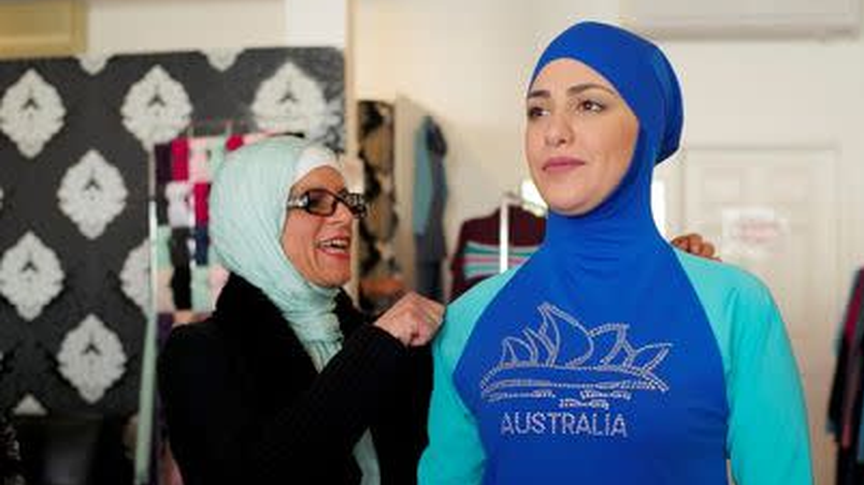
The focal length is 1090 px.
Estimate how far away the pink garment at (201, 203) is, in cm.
344.3
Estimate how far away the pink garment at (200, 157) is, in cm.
354.9
